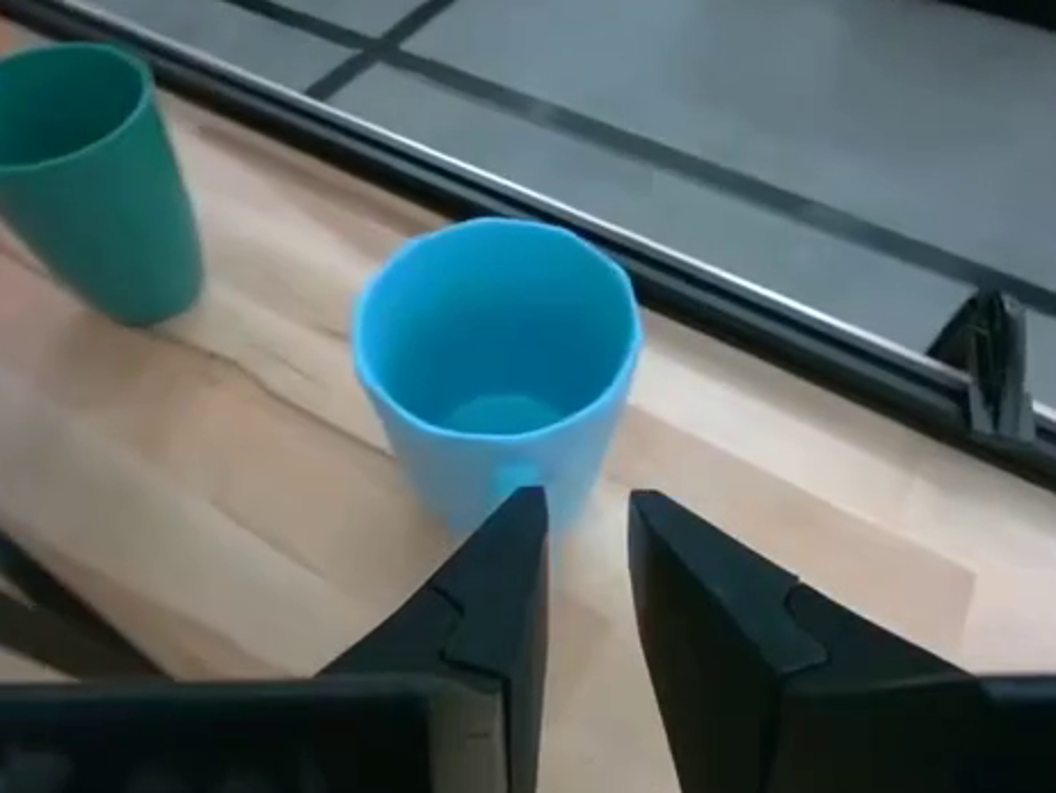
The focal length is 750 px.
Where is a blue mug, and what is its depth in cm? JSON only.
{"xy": [497, 323], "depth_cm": 27.8}
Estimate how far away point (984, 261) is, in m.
1.522
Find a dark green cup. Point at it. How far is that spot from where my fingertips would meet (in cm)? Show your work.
Where the fingertips would meet: at (608, 517), depth: about 10.9 cm
Dark green cup: at (44, 129), depth: about 31.1 cm
Ahead = object depth - fingertip depth = 31.1 - 10.9 = 20.2 cm
Right of the fingertips: about -21.7 cm
Down from the fingertips: about -12.8 cm
Total distance = sqrt(ahead^2 + right^2 + down^2) = sqrt(20.2^2 + (-21.7)^2 + (-12.8)^2) = 32.3 cm
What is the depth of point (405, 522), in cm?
29.3
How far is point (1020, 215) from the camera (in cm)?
160.4
